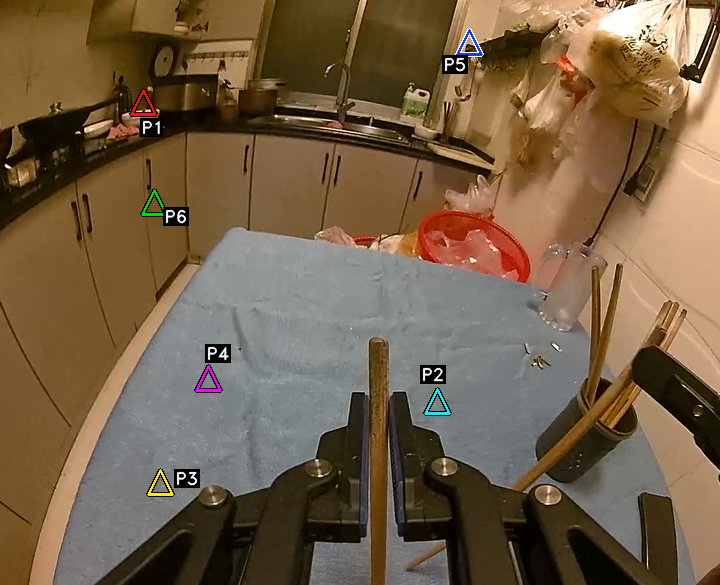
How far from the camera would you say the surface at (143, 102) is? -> 133.1 centimetres.
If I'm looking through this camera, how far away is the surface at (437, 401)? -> 35.6 centimetres.
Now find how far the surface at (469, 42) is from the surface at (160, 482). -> 220.1 centimetres.
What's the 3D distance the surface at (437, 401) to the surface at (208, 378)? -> 25.2 centimetres.
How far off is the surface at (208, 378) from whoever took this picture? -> 31.9 centimetres.
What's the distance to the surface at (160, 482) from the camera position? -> 21.5 centimetres.
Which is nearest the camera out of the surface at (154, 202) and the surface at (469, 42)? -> The surface at (154, 202).
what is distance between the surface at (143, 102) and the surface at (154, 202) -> 72.6 centimetres.
